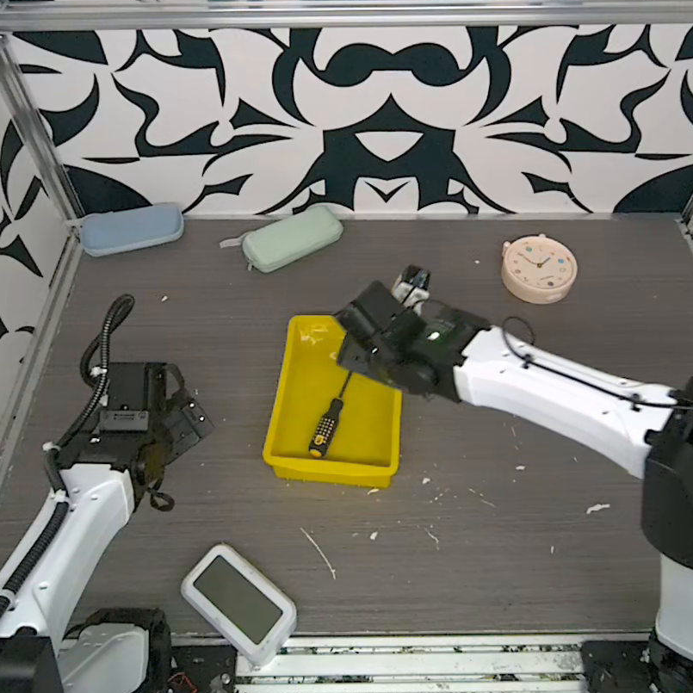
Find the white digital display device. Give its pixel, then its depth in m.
(228, 597), 0.772 m
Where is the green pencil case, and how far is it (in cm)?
(274, 246), 116.7 cm
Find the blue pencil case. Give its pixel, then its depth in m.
(108, 233), 1.188 m
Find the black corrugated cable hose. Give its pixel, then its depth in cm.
(52, 460), 59.4 cm
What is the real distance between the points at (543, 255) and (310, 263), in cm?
41.3
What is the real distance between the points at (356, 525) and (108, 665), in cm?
36.4
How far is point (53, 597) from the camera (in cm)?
45.8
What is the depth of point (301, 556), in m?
0.86
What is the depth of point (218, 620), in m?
0.76
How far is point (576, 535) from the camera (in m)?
0.86
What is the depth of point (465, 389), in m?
0.60
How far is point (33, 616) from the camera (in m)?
0.44
